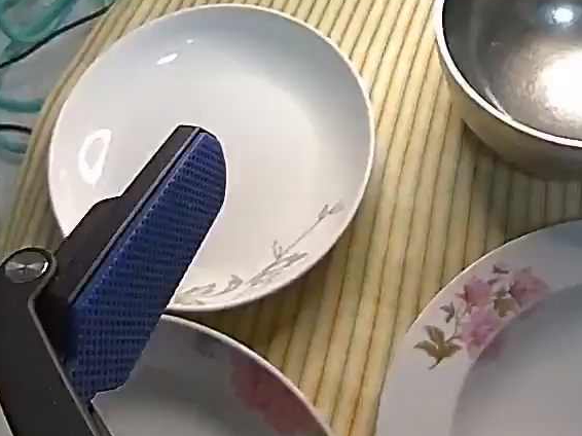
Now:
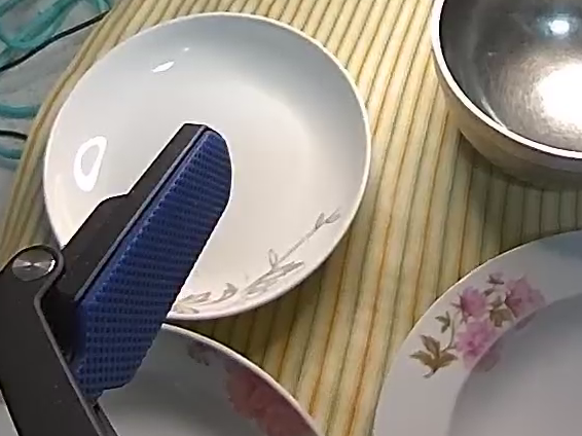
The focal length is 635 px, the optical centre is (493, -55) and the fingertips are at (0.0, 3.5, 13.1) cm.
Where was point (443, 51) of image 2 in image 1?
[447, 42]
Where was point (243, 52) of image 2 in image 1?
[247, 44]
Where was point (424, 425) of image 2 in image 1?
[428, 416]
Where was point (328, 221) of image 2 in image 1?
[332, 212]
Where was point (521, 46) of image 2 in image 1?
[525, 36]
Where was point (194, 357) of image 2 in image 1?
[199, 349]
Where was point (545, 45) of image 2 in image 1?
[549, 35]
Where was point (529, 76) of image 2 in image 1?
[532, 66]
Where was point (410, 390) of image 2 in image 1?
[413, 382]
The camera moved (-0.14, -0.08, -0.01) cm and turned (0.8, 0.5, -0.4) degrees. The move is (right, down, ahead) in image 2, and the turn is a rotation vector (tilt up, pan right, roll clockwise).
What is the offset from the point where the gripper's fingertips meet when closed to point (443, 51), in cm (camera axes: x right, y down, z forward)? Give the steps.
In image 1: (447, 42)
Lens distortion: small
With the camera's turn undone = (447, 42) rotated by (-0.8, -0.5, 0.4) degrees = (441, 51)
Parallax in x = 441 - 443 = -2 px, too small to triangulate
Estimated depth ≈ 29.7 cm
Right of the camera = (x - centre x) * depth / focal length = (443 - 493) * 29.7 / 635 = -2.3 cm
Down from the camera = (y - centre y) * depth / focal length = (51 - (-55)) * 29.7 / 635 = 5.0 cm
From the fingertips = (right, down, depth) - fingertips = (-2.3, 5.0, 29.7) - (0.0, 3.5, 13.1) = (-2.3, 1.5, 16.6) cm
Between the fingers? no
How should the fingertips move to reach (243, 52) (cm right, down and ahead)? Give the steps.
In image 1: (247, 44)
Lens distortion: too large to triangulate
Estimated depth ≈ 33.8 cm
Right of the camera ≈ -14.2 cm
Down from the camera ≈ 6.1 cm
From the fingertips = (right, down, depth) - fingertips = (-14.2, 6.1, 33.8) - (0.0, 3.5, 13.1) = (-14.2, 2.6, 20.7) cm
Between the fingers? no
